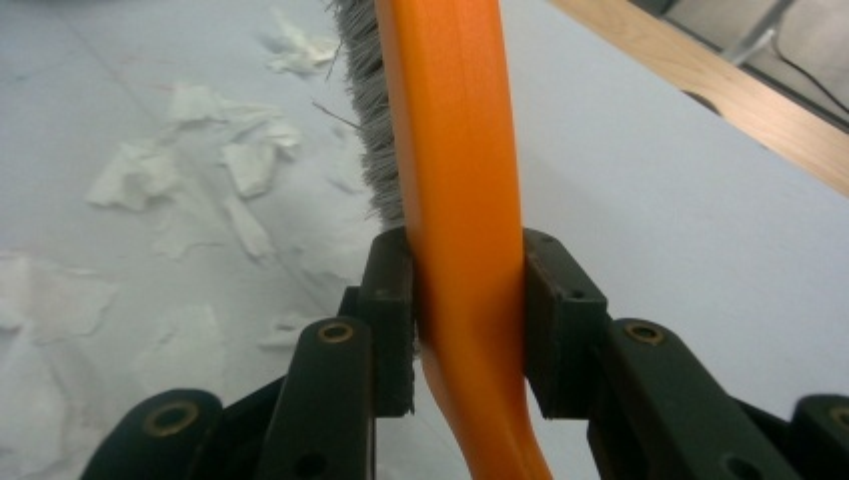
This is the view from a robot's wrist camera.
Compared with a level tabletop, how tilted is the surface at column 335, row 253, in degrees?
0
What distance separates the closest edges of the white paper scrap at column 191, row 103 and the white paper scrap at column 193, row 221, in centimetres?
5
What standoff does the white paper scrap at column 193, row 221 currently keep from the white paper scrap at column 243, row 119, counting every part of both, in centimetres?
4
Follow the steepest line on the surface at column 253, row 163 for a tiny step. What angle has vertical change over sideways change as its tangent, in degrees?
7
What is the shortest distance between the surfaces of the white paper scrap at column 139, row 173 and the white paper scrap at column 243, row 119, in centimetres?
3
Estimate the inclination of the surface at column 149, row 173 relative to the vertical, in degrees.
85
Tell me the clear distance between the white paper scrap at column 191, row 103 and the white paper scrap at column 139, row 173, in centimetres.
2
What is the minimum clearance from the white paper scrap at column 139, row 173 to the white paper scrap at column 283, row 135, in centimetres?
5
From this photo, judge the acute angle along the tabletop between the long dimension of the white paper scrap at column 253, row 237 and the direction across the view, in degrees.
56
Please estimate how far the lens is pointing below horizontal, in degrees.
61
